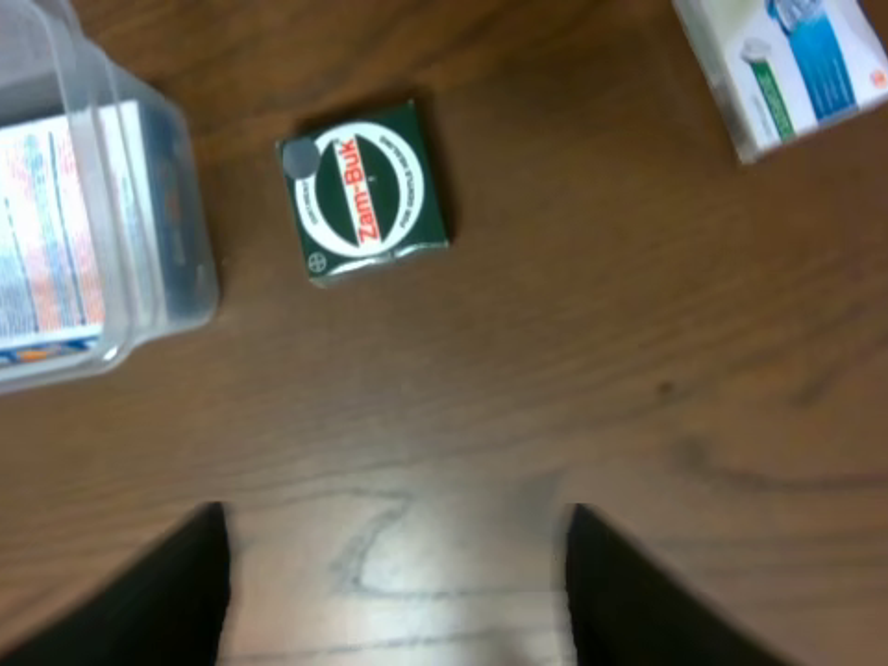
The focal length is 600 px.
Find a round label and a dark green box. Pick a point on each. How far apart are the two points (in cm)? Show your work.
Round label: at (357, 202), depth ≈ 25.4 cm
Dark green box: at (357, 163), depth ≈ 25.2 cm
Difference across the image ≈ 1.6 cm
Depth difference = 25.4 − 25.2 = 0.2 cm
Distance = √(difference across the image² + depth difference²) = √(1.6² + 0.2²) = 1.6 cm
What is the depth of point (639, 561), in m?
0.074
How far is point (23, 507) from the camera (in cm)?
32.4
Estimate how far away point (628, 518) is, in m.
0.274
